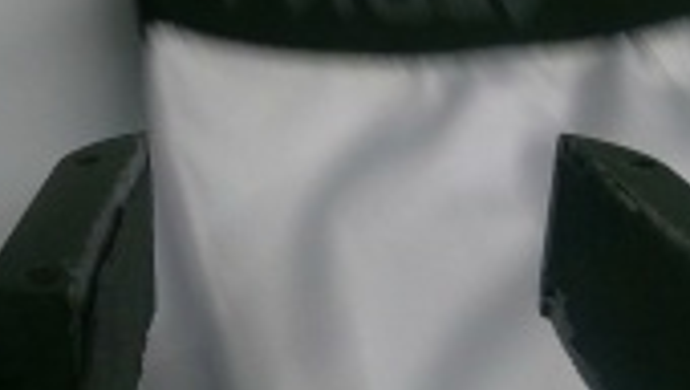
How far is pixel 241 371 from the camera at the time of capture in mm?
158

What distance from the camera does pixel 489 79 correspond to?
21.0cm

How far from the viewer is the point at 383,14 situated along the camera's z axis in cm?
20.4

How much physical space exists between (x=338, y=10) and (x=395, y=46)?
0.051ft

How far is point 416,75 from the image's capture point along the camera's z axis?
20.2 centimetres

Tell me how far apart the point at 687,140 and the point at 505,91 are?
0.176 ft

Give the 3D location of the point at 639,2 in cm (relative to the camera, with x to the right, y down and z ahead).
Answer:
(7.9, -5.2, 24.2)

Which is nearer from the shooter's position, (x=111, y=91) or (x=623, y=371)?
(x=623, y=371)

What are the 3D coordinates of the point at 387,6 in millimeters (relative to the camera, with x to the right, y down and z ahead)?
(10, -44, 206)

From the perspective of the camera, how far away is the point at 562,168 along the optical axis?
10.4 centimetres

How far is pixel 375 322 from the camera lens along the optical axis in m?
0.173

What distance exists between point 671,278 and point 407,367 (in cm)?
9.6

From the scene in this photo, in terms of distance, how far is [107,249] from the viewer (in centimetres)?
8.1

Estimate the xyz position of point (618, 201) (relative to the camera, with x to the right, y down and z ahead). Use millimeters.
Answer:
(27, 0, 90)

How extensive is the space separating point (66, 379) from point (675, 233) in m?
0.054

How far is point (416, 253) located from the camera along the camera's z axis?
183 millimetres

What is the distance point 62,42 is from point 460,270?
0.093 m

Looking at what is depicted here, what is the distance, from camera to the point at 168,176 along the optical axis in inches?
6.60

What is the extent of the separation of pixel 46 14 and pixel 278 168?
56 millimetres
